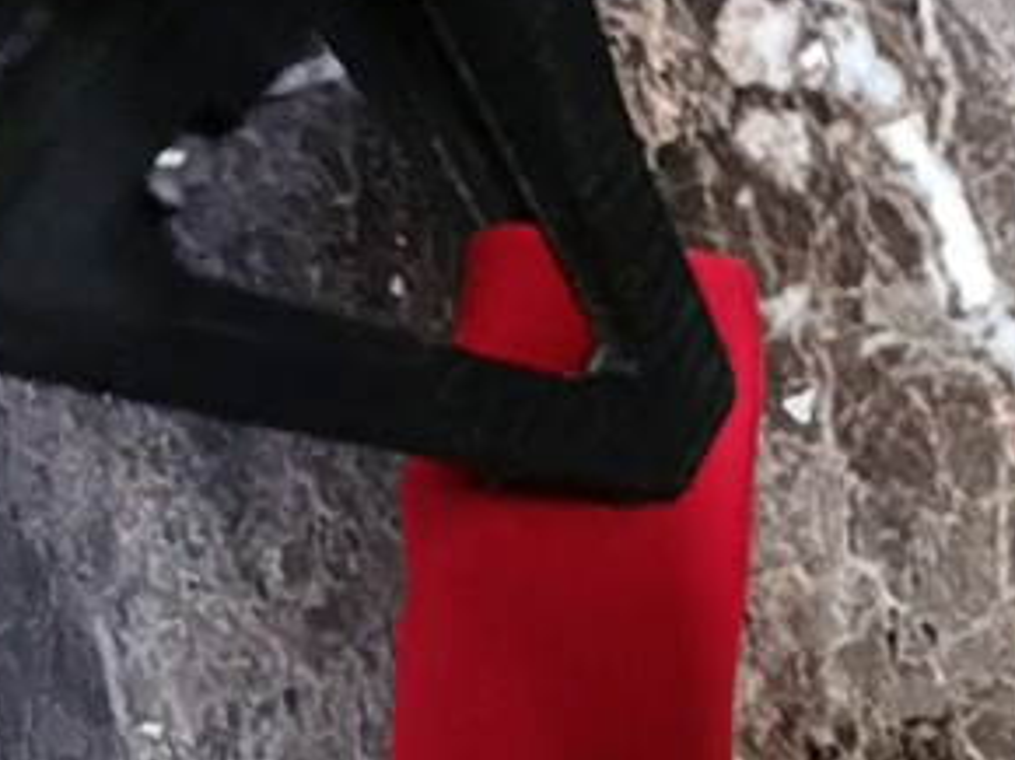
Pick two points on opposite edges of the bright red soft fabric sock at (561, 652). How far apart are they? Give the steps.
Physical size ≈ 3.5 cm
Edges: (399, 640), (737, 665)
Size in pixels = √((737 − 399)² + (665 − 640)²) = 339 px
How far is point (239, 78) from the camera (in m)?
0.079
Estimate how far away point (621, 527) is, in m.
0.115
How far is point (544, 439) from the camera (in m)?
0.106
